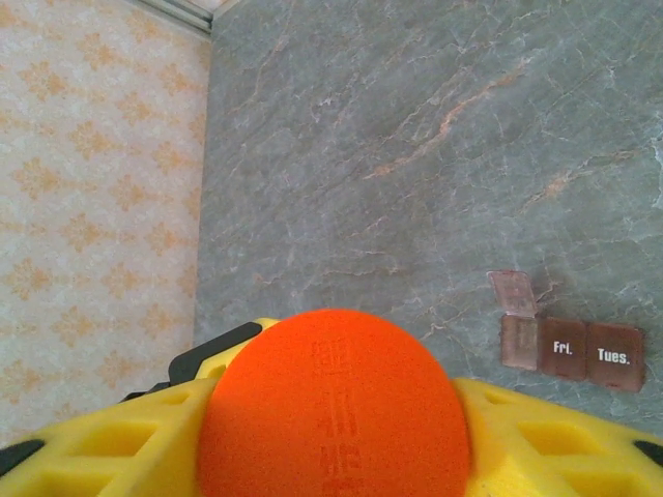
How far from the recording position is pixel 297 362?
3.15 inches

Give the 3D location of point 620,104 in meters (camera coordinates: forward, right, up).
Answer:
(0.273, 0.193, 0.096)

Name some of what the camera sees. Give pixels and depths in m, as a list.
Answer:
- orange cap (332, 405): 0.075 m

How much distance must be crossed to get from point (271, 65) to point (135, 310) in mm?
447

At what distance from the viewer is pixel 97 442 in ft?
0.223

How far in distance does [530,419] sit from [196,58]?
82.8 cm

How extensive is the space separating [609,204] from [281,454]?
0.289 metres

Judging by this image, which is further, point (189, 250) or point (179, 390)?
point (189, 250)

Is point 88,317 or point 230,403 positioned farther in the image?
point 88,317

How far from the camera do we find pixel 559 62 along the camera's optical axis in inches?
11.84

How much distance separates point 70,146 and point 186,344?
1.232 feet

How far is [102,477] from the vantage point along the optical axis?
0.186ft

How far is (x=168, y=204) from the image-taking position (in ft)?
2.332

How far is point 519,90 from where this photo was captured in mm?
320

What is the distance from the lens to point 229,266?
1.966 ft

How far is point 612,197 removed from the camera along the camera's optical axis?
0.272 metres

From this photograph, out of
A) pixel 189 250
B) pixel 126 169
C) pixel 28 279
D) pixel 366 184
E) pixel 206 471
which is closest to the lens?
pixel 206 471

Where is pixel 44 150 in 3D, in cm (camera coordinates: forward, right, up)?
(58.0, -42.2, 13.7)
